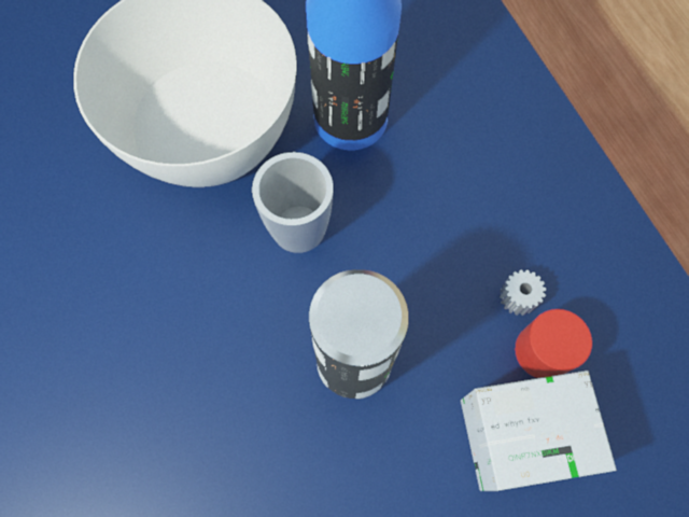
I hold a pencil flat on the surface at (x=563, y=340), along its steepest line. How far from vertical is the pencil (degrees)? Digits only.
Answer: 90
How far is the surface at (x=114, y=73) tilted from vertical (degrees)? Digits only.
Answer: 17
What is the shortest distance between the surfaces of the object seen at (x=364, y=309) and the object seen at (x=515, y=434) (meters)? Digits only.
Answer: 0.053
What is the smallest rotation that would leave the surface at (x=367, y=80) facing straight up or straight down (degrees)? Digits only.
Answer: 90
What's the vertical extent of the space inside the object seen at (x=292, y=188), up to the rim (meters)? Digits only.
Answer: 0.067
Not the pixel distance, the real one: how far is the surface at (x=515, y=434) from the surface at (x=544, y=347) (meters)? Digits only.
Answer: 0.066
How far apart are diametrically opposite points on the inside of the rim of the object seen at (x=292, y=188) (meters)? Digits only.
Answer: 0.046
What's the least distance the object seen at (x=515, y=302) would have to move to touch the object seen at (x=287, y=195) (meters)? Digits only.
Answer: 0.136
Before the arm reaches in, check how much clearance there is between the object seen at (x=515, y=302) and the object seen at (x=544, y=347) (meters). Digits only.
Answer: 0.009
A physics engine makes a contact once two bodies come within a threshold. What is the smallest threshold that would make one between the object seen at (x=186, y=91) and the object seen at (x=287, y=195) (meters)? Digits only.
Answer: 0.015
